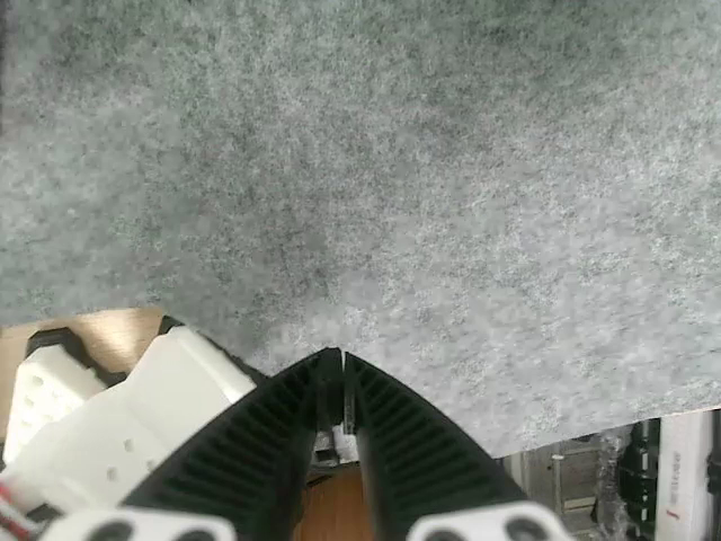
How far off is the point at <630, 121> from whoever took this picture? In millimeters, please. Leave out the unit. 188
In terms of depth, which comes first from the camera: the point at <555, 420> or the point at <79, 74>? point at <79, 74>
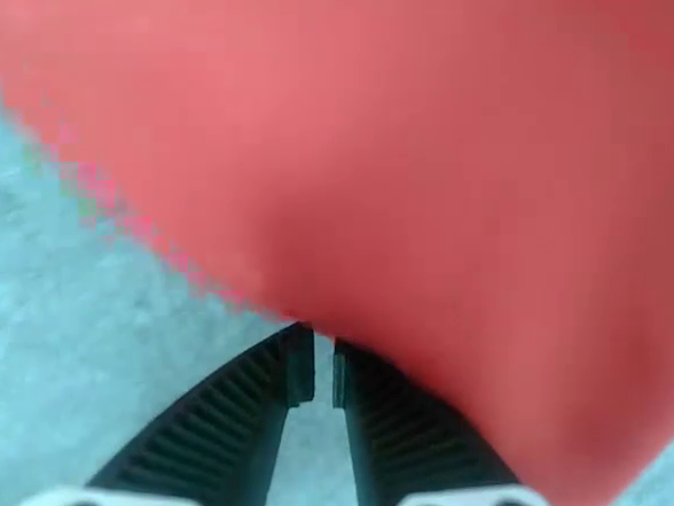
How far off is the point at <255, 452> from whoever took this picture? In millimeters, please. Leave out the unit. 91
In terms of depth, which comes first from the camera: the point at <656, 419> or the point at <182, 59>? point at <656, 419>
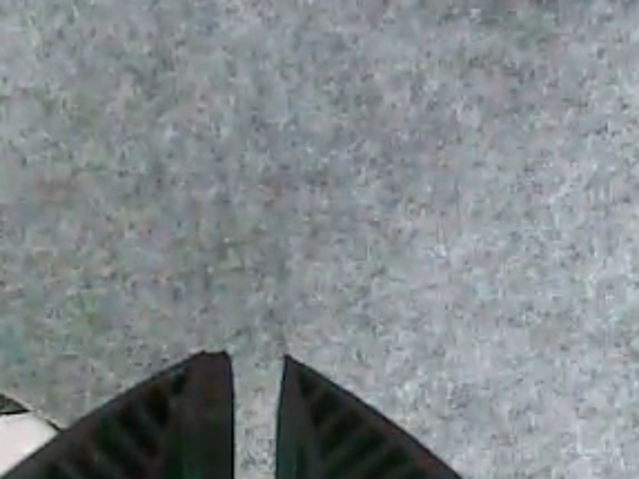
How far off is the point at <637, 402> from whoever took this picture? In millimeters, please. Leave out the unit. 236
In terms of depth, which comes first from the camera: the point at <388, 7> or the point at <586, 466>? point at <388, 7>
